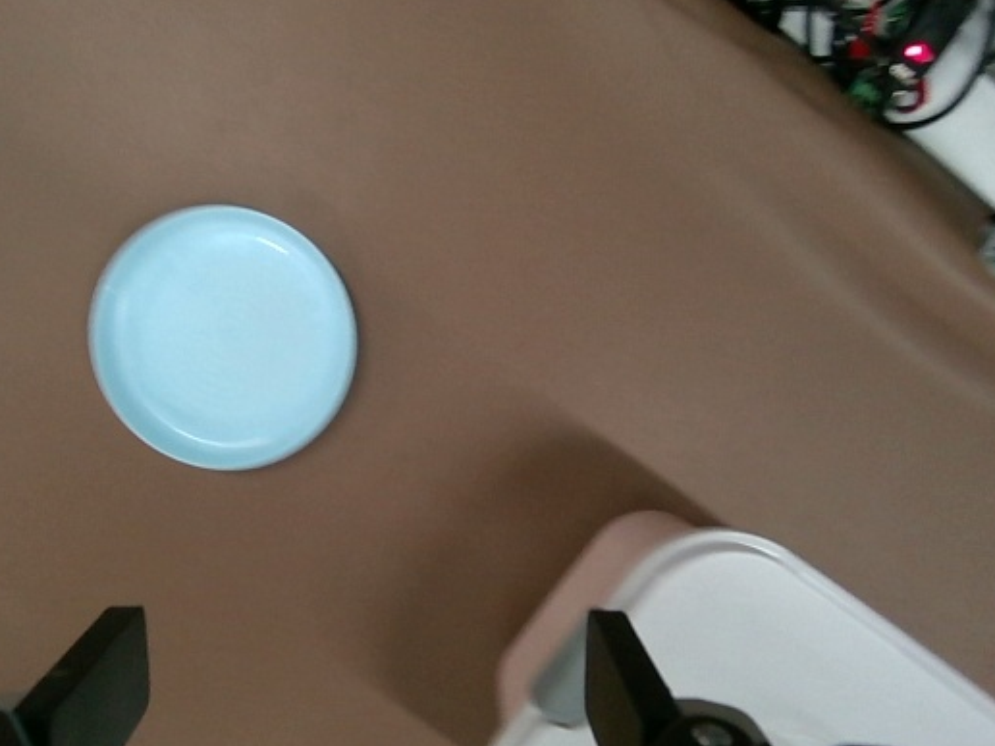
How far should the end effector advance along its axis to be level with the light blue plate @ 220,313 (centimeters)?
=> 37.9
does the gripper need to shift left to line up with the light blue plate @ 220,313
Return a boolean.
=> True
